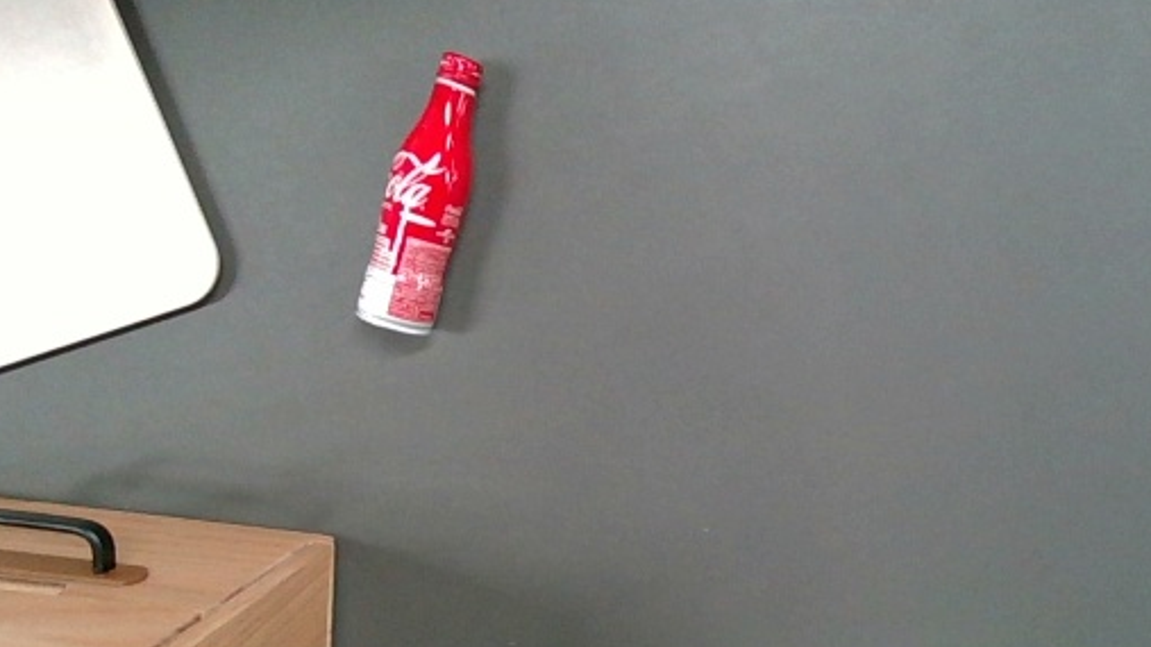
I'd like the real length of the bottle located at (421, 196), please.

The physical length of the bottle located at (421, 196) comes to roughly 18.8 cm.

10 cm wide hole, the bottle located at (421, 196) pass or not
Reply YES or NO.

YES.

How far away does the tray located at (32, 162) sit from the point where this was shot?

In camera coordinates, the tray located at (32, 162) has a depth of 60.8 cm.

